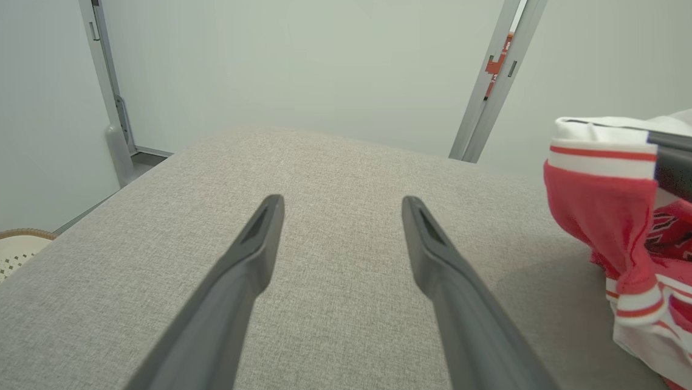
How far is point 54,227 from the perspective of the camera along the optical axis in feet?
1.84

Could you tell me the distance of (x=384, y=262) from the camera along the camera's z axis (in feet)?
0.86

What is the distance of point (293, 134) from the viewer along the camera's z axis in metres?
0.48

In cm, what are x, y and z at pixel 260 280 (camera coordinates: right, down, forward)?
(-2.4, 2.4, 8.4)

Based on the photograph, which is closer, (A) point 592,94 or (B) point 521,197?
(B) point 521,197

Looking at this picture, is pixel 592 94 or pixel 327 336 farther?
pixel 592 94

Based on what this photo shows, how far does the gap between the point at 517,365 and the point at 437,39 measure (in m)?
0.73

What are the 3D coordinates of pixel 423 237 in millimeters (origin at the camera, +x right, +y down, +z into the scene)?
(22, 12, 86)

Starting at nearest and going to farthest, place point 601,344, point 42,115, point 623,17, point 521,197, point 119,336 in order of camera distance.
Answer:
1. point 119,336
2. point 601,344
3. point 521,197
4. point 42,115
5. point 623,17

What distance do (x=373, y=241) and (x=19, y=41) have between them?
0.65 meters

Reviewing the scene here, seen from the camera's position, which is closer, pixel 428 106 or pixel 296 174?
pixel 296 174

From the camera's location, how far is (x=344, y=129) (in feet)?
2.59

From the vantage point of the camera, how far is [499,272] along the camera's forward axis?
0.888 feet

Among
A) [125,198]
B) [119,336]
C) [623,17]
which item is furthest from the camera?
[623,17]

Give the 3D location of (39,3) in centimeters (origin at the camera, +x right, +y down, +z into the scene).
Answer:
(-51.2, -32.1, 43.6)

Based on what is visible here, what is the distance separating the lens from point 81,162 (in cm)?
59.1

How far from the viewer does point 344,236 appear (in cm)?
28.0

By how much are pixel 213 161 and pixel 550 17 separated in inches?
28.06

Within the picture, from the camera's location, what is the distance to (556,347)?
0.723 feet

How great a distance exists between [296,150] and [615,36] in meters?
0.71

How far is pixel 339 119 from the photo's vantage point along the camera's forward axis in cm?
77.7

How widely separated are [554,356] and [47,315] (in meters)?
0.36

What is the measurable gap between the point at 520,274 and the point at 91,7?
83.1cm
